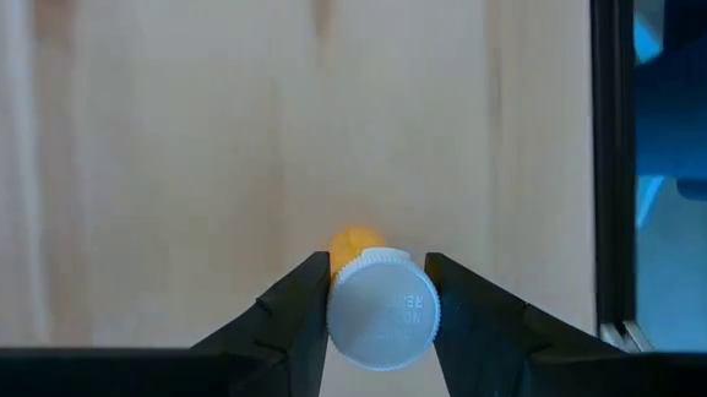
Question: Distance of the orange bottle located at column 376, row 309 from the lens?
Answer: The orange bottle located at column 376, row 309 sits about 3.4 inches away.

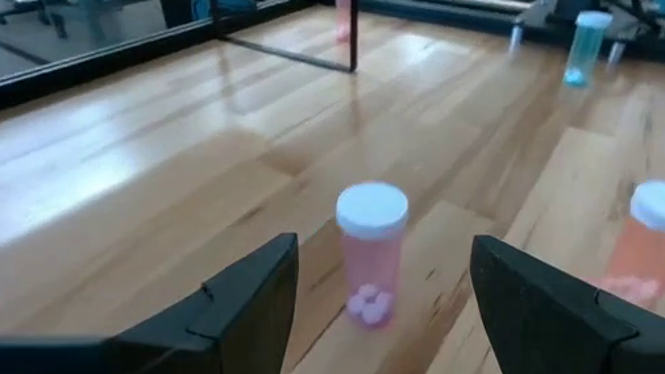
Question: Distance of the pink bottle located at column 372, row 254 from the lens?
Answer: The pink bottle located at column 372, row 254 sits about 6.1 inches away.

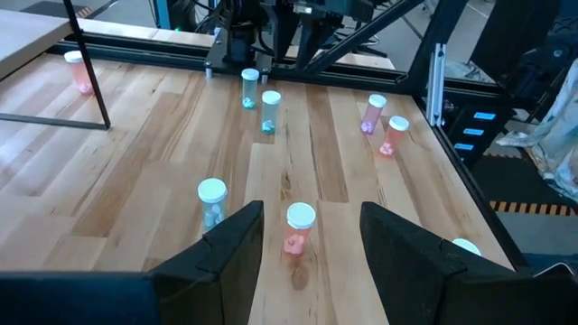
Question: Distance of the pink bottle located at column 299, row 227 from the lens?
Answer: The pink bottle located at column 299, row 227 sits about 10.6 inches away.

